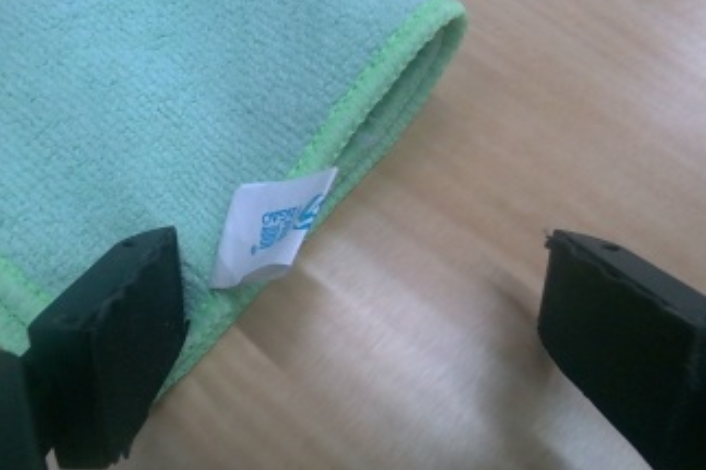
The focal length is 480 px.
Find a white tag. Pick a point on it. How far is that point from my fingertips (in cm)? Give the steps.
Where the fingertips would meet: pixel (358, 256), depth ≈ 11.2 cm
White tag: pixel (274, 208), depth ≈ 8.8 cm
Ahead = object depth - fingertip depth = 8.8 - 11.2 = -2.4 cm
Right of the fingertips ≈ -1.7 cm
Down from the fingertips ≈ -1.0 cm
Distance = sqrt(ahead^2 + right^2 + down^2) = sqrt((-2.4)^2 + (-1.7)^2 + (-1.0)^2) = 3.1 cm
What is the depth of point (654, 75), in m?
0.135
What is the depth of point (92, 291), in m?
0.067
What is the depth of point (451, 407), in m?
0.097
